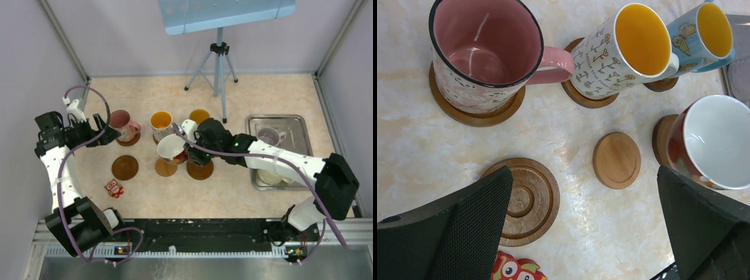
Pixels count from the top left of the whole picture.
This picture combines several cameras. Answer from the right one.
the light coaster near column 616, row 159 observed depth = 39 cm
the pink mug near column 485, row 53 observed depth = 31 cm
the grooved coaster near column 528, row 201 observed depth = 33 cm
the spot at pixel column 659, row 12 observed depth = 47 cm
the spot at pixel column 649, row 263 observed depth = 41 cm
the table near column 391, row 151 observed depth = 28 cm
